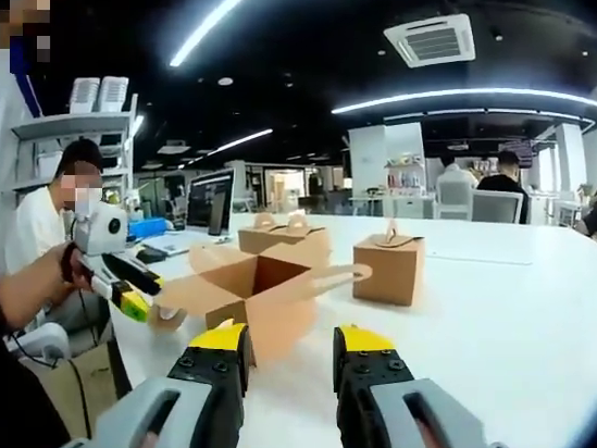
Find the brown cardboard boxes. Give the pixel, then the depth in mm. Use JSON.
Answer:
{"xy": [389, 268], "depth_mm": 298}

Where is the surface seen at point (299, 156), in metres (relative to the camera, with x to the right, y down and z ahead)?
(0.032, -1.634, 5.352)

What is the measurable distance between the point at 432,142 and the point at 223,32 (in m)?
5.17

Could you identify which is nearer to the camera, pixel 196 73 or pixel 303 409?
pixel 303 409

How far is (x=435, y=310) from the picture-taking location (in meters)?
0.26

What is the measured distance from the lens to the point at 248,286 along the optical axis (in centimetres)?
29.9

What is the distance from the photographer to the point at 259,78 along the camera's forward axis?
288.2 cm

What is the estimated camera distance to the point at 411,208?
116.65 inches

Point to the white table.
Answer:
(504, 316)

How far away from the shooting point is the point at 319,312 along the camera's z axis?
30.3 cm

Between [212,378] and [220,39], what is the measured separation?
292.2cm

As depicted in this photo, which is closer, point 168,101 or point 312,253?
point 312,253

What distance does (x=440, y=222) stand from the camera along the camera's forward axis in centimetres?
89.9

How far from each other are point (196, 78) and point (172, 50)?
2.588 ft

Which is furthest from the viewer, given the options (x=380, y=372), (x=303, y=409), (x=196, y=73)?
(x=196, y=73)

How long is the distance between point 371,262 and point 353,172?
5329 mm

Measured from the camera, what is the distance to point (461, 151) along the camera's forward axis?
14.521ft

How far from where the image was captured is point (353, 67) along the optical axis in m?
2.56

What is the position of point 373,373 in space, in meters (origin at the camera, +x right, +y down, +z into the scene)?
(0.027, 0.054, 0.067)
